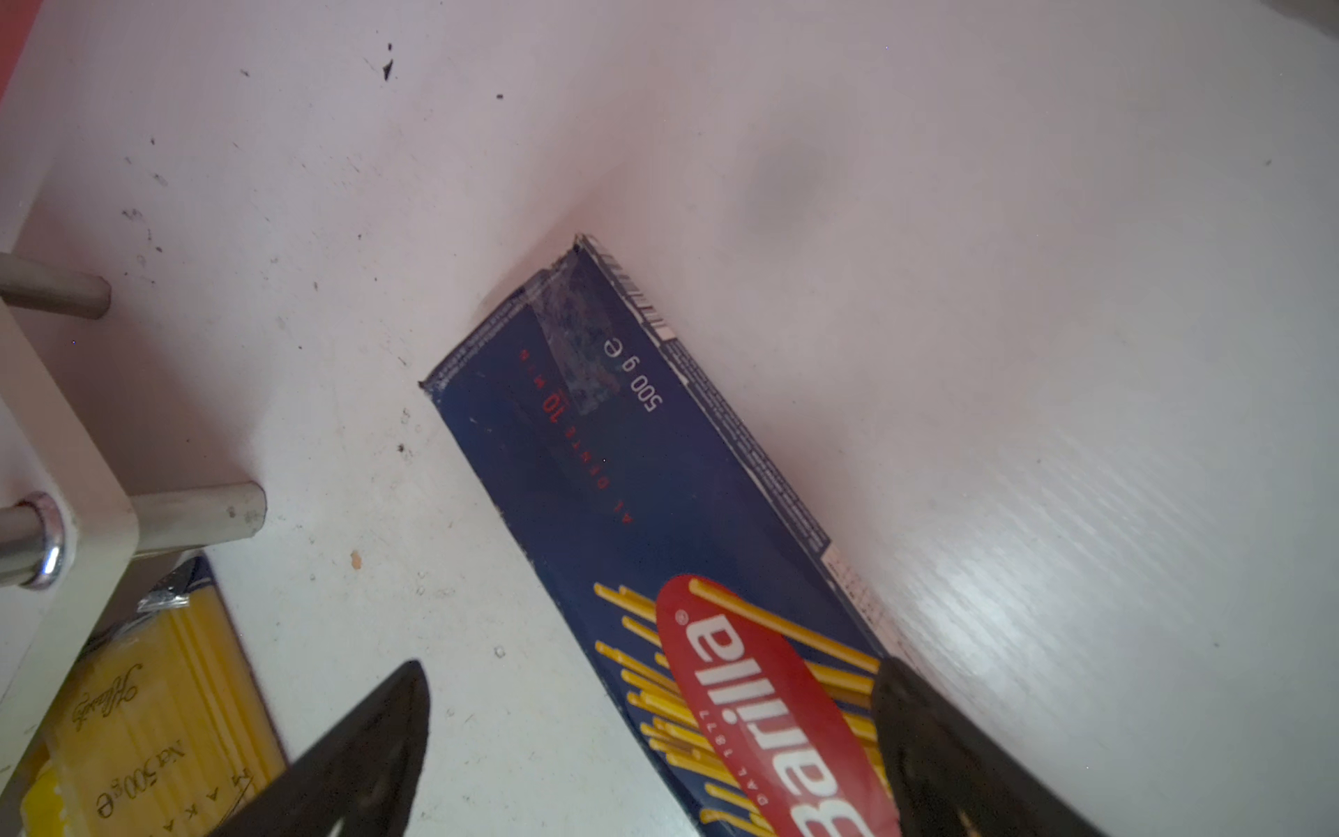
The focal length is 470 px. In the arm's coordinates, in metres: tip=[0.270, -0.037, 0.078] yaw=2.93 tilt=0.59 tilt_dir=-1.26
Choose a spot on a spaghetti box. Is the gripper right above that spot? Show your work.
Spaghetti box: at (718, 612)
Where the gripper would land: (672, 628)
Offset right in the image ~ 0.012 m
Offset up in the image ~ 0.006 m
Image right, in the arm's axes = (cos(yaw), sin(yaw)) = (cos(2.93), sin(2.93)) = (-0.978, 0.210)
Image up, in the arm's axes = (-sin(yaw), cos(yaw)) = (-0.210, -0.978)
Move = offset right * image right + offset up * image up = 0.012 * (-0.978, 0.210) + 0.006 * (-0.210, -0.978) = (-0.013, -0.003) m
New position = tip + move = (0.270, -0.037) + (-0.013, -0.003) = (0.257, -0.040) m
Length of the move = sqrt((-0.013)**2 + (-0.003)**2) = 0.013 m
Lined up (within 0.02 m)? 0.013 < 0.02, so yes
